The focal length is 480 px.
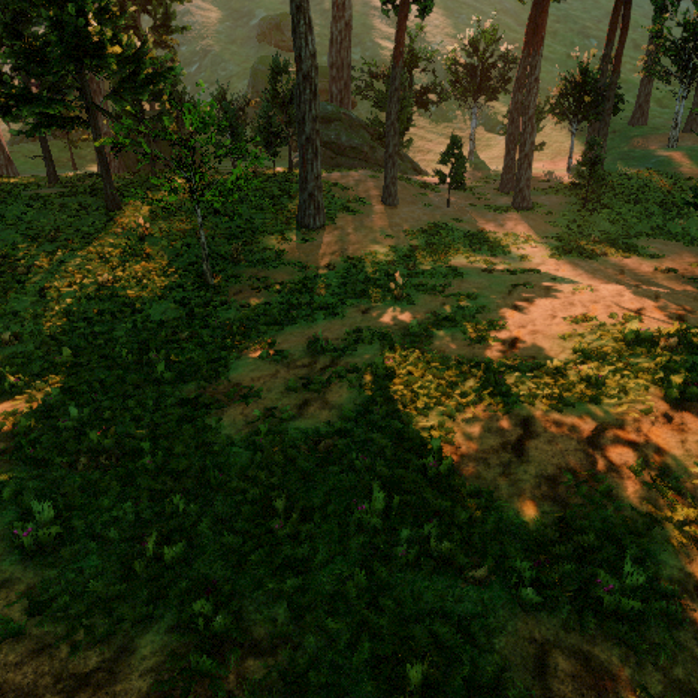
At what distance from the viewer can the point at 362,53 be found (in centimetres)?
5264

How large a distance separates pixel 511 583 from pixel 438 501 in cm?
157

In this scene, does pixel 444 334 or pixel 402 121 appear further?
pixel 402 121

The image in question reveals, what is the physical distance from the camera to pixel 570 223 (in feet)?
83.2

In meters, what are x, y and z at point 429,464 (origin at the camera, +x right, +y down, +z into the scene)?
(1.24, 1.76, 7.18)

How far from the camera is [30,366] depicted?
11.9m

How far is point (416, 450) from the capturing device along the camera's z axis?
7.87 meters

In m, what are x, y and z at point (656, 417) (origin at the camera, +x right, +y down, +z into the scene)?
(5.51, 1.23, 8.28)

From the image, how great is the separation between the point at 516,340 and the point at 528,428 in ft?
12.8

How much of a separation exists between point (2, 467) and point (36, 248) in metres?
11.6

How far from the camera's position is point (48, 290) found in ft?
47.9

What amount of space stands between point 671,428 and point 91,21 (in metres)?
19.3

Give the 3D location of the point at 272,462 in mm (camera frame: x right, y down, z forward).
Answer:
(-1255, 1909, 8001)

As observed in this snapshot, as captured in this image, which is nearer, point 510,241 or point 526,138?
point 510,241

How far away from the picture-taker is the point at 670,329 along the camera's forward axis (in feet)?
36.3

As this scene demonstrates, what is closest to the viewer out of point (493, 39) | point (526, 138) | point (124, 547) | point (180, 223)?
point (124, 547)

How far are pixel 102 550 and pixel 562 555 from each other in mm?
6054

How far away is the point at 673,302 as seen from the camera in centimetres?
1355

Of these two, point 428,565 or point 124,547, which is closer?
point 428,565

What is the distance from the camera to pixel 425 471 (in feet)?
24.6

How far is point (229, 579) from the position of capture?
19.6 ft

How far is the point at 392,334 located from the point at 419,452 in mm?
5397

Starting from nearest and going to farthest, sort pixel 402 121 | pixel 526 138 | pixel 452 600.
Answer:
pixel 452 600
pixel 526 138
pixel 402 121
